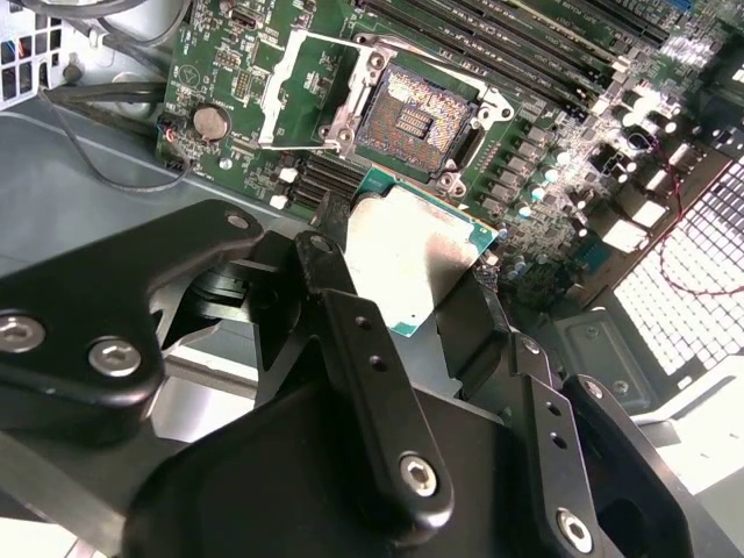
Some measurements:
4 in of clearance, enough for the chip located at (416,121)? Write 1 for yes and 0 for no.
1

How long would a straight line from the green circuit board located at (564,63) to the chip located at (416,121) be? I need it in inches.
~3.4 in

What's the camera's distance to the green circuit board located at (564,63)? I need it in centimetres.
~25.6 cm

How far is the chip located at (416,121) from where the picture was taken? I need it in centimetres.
~27.7 cm

